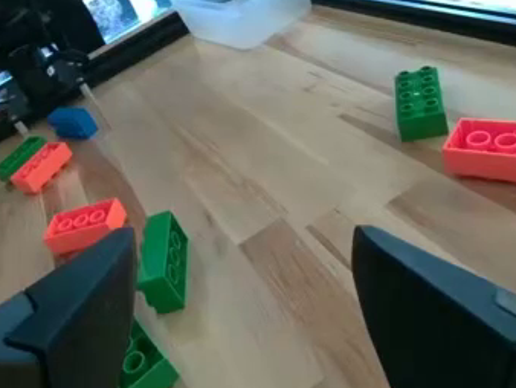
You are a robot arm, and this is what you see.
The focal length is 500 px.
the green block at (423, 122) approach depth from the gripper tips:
0.239 metres
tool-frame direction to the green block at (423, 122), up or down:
Down
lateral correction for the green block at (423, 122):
Right
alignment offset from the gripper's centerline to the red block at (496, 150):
Right: 0.160 metres; down: 0.039 metres
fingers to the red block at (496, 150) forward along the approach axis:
0.176 metres
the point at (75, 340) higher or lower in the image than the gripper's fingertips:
Lower
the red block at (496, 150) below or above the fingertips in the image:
Above
